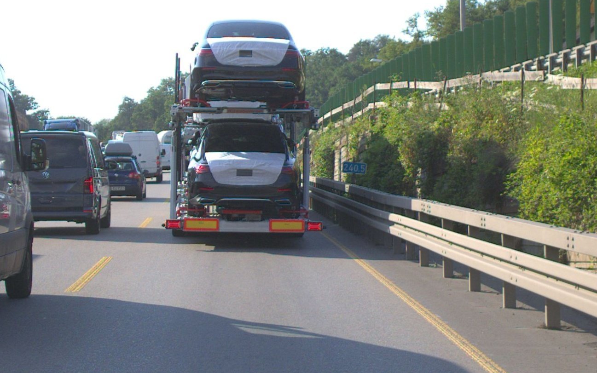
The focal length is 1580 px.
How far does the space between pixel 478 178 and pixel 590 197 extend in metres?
8.05

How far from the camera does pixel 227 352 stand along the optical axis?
40.9 ft

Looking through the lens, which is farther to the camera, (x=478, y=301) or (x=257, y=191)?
(x=257, y=191)

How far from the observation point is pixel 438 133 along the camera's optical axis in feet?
101

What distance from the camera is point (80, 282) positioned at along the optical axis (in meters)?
19.0

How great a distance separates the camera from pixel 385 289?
18.3 m

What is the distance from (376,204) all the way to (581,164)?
11.3 meters

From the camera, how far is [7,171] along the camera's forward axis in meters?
13.8

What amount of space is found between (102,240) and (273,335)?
47.6ft

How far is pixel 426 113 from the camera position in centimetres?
3410

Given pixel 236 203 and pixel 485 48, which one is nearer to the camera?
pixel 236 203

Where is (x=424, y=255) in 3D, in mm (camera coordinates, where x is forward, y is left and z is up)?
(23387, -1862, -1007)

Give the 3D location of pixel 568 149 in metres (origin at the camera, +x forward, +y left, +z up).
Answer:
(19.60, -3.33, 0.46)

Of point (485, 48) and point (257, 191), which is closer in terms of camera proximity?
point (257, 191)

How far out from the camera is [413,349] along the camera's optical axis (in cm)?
1275

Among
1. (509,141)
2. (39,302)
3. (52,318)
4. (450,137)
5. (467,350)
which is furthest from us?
(450,137)

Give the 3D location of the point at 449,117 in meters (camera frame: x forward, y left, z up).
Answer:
(30.72, -2.92, 1.32)

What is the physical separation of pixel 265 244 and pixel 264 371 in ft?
50.9

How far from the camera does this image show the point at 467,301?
56.2ft

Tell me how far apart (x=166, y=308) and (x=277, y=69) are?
9.37 m

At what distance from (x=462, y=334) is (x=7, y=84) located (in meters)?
4.66

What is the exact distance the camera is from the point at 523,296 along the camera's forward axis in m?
16.1

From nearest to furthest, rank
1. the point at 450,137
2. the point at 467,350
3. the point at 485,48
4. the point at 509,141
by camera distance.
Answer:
the point at 467,350 → the point at 509,141 → the point at 450,137 → the point at 485,48
